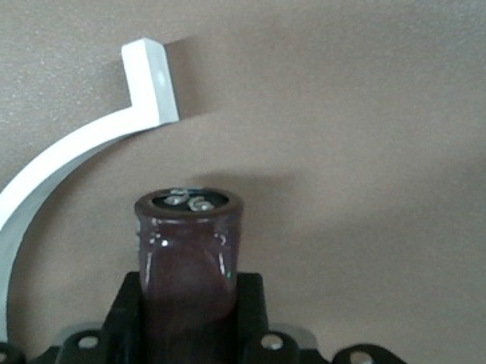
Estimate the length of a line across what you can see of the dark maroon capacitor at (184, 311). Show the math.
True size: about 2.4 cm
Endpoints: (144, 311), (232, 311)
Size in the image = 232 - 144 = 88 px
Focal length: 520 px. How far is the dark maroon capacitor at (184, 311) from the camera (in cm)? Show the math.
Depth = focal length * true size / size in the image = 520 * 2.4 / 88 = 14.2 cm
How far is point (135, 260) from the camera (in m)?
0.178
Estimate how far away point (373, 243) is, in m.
0.171
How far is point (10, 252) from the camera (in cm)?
17.3
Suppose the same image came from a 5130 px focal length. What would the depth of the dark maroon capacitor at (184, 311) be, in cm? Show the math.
Depth = focal length * true size / size in the image = 5130 * 2.4 / 88 = 139.9 cm
